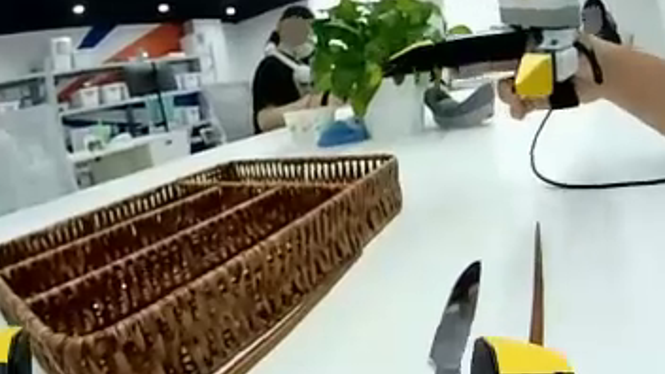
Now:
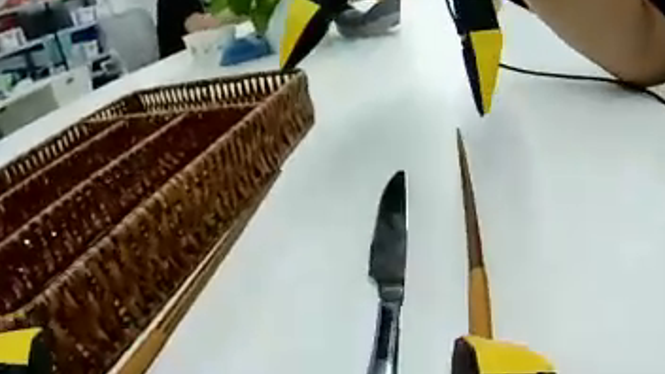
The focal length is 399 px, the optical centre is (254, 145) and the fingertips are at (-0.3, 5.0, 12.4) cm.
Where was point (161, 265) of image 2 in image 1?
[233, 323]
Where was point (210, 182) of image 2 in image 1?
[292, 255]
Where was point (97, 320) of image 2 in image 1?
[161, 361]
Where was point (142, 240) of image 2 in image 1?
[219, 298]
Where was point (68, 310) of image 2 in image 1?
[136, 347]
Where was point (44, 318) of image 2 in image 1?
[111, 348]
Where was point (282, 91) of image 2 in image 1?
[372, 175]
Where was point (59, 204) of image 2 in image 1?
[143, 254]
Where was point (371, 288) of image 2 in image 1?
[428, 371]
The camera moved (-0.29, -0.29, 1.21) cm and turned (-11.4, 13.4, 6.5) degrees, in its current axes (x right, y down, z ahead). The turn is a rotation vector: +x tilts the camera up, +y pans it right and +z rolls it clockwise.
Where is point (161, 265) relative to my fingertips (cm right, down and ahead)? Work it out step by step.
Same point in image 1: (233, 323)
Lens distortion: too large to triangulate
Estimated depth: about 19.4 cm
Right of the camera: about -4.8 cm
Down from the camera: about 6.1 cm
Offset = (right, down, depth) - fingertips = (-4.8, 6.1, 19.4) - (-0.3, 5.0, 12.4) = (-4.5, 1.1, 7.0) cm
Would closing now pinch that exact spot? no
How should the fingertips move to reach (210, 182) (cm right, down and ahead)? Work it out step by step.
Same point in image 1: (292, 255)
Lens distortion: too large to triangulate
Estimated depth: about 23.5 cm
Right of the camera = (x - centre x) * depth / focal length = (210 - 254) * 23.5 / 399 = -2.6 cm
Down from the camera = (y - centre y) * depth / focal length = (182 - 145) * 23.5 / 399 = 2.2 cm
Offset = (right, down, depth) - fingertips = (-2.6, 2.2, 23.5) - (-0.3, 5.0, 12.4) = (-2.3, -2.8, 11.1) cm
Would closing now pinch that exact spot? no
